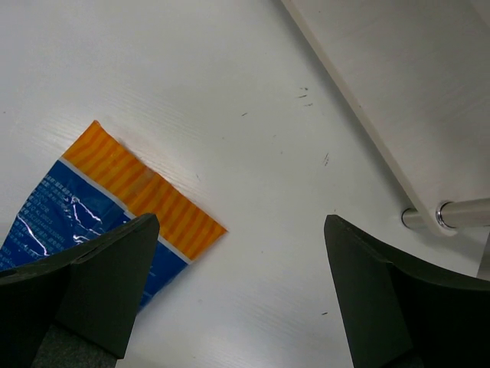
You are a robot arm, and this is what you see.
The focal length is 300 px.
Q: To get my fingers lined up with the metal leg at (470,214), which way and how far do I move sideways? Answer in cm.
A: 20.5 centimetres to the right
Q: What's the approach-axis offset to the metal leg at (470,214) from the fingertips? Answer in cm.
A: 7.2 centimetres
